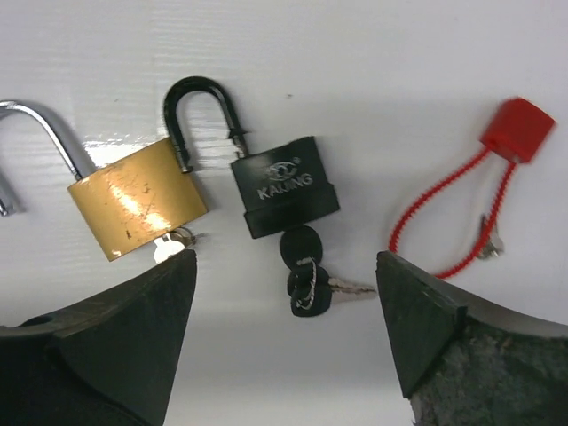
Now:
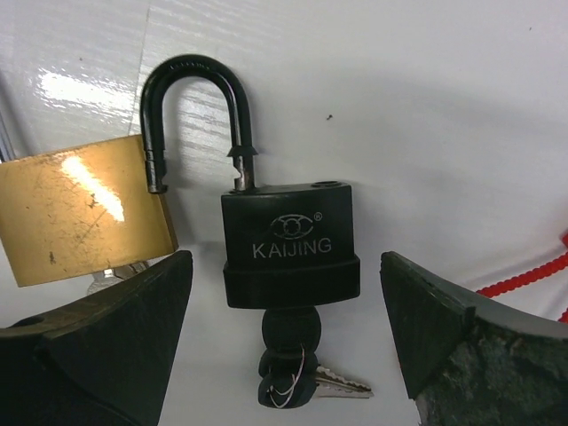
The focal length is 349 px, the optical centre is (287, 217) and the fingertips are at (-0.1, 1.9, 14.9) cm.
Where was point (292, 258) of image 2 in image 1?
[287, 193]
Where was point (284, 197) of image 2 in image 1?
[272, 153]
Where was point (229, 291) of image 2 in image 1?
[251, 228]
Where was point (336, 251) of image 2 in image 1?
[316, 181]
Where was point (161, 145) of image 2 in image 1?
[182, 140]
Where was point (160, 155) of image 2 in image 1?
[183, 147]
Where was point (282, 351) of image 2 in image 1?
[298, 266]
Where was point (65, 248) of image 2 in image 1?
[135, 225]
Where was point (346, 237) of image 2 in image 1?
[320, 171]
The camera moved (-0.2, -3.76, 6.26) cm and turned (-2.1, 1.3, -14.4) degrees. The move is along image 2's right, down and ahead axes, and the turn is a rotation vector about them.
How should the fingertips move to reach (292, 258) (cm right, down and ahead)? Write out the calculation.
Same point in image 1: (287, 193)
Lens distortion: small
Corrected for the turn = (287, 193) rotated by (2.1, -1.3, 14.4) degrees = (287, 180)
Disparity in y = 180 - 258 = -78 px
Pixels from centre = 180 - 217 = -37 px
Depth = (focal length * move down - pixels from centre * move ahead) / disparity = (349 * (-3.76) - (-37) * 6.26) / (-78) = (-1312.24 - (-231.62)) / (-78) = -1080.62 / (-78) = 13.9 cm
Right of the camera = (x - centre x) * depth / focal length = (292 - 287) * 13.9 / 349 = 0.2 cm
Down from the camera = (y - centre y) * depth / focal length = (258 - 217) * 13.9 / 349 = 1.6 cm
Offset = (right, down, depth) - fingertips = (0.2, 1.6, 13.9) - (-0.1, 1.9, 14.9) = (0.3, -0.3, -1.0) cm
Is that point where the fingertips would close? yes
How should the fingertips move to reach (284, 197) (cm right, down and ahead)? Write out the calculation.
Same point in image 1: (272, 153)
Lens distortion: small
Corrected for the turn = (272, 153) rotated by (2.1, -1.3, 14.4) degrees = (282, 137)
Disparity in y = 137 - 197 = -60 px
Pixels from centre = 137 - 217 = -80 px
Depth = (focal length * move down - pixels from centre * move ahead) / disparity = (349 * (-3.76) - (-80) * 6.26) / (-60) = (-1312.24 - (-500.8)) / (-60) = -811.44 / (-60) = 13.5 cm
Right of the camera = (x - centre x) * depth / focal length = (284 - 287) * 13.5 / 349 = -0.1 cm
Down from the camera = (y - centre y) * depth / focal length = (197 - 217) * 13.5 / 349 = -0.8 cm
Offset = (right, down, depth) - fingertips = (-0.1, -0.8, 13.5) - (-0.1, 1.9, 14.9) = (0.0, -2.7, -1.4) cm
Is that point where the fingertips would close? no
